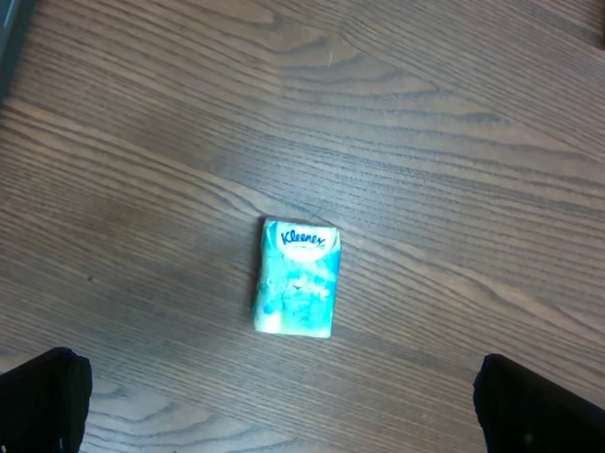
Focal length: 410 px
1. Tell me how far into the scene pixel [426, 107] sits, measured from the camera.
31 cm
2. Please tell me the depth of pixel [33, 92] as seen from the camera.
26 cm
3. More than 70 cm between the camera and pixel [567, 214]? (yes/no)
no
